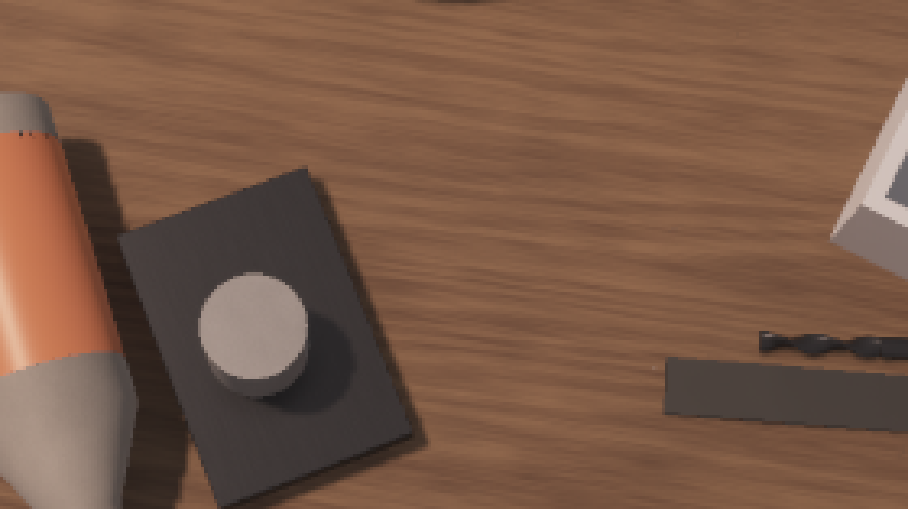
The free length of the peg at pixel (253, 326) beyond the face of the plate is 3.2 centimetres.
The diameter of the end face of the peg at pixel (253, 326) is 3.7 centimetres.
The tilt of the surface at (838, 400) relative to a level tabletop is 0°.
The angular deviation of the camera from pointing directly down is 15°.
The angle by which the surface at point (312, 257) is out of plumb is 90°.
